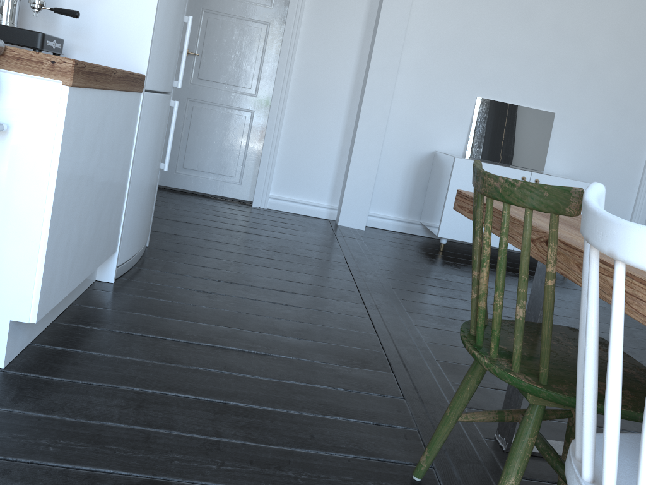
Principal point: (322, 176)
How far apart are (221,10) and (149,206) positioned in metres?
2.29

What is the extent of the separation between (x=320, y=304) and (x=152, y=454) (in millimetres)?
1319

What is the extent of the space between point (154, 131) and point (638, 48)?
4.17 meters

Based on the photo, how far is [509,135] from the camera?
4670mm

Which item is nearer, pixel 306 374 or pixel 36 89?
pixel 36 89

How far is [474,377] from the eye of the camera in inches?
52.6

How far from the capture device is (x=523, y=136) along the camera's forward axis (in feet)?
15.4

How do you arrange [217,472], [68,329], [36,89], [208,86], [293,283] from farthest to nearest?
[208,86], [293,283], [68,329], [36,89], [217,472]

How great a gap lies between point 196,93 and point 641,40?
3746 mm

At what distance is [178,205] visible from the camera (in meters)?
4.08

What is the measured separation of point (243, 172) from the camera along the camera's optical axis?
15.2ft

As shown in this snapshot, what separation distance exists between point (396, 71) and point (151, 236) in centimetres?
229

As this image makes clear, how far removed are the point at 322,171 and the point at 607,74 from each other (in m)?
2.55

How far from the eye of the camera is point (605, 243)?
2.25ft

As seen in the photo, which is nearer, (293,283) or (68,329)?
(68,329)

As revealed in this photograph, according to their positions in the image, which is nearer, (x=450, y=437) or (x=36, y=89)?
(x=36, y=89)

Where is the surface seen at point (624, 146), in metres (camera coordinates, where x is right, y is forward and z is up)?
(2.60, 4.79, 0.25)

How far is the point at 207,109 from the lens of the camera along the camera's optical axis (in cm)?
454

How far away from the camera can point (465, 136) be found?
4676 mm

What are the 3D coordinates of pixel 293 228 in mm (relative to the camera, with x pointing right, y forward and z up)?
(-218, 4038, -383)

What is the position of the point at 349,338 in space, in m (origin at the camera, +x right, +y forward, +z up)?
(0.11, 2.24, -0.65)

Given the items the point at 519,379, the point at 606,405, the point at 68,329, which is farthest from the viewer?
the point at 68,329

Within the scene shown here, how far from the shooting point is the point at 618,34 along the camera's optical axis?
4663mm
